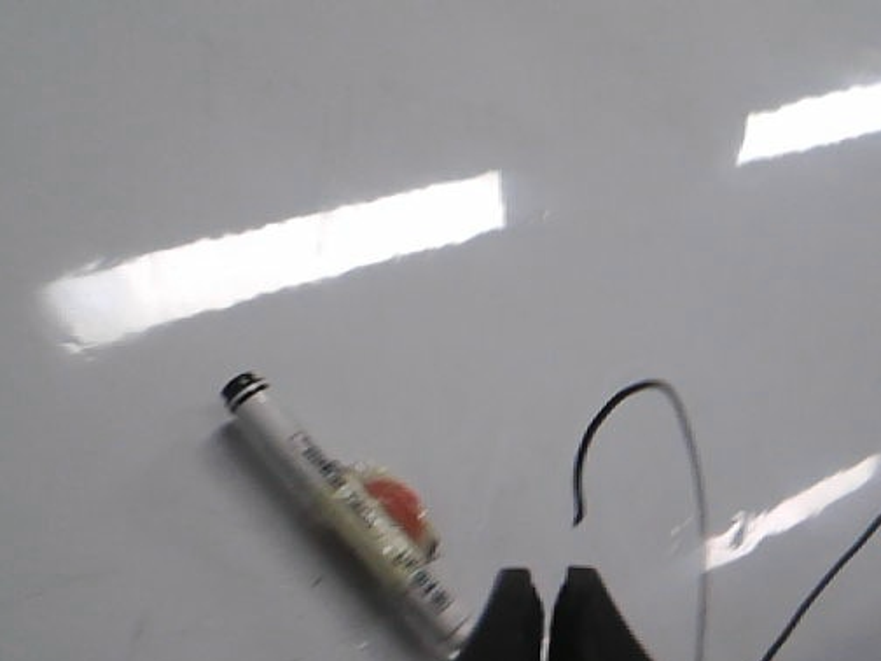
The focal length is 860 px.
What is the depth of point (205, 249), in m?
0.321
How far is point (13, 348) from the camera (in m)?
0.282
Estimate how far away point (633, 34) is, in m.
0.457
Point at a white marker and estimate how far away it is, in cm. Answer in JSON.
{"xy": [345, 506], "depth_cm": 28.7}
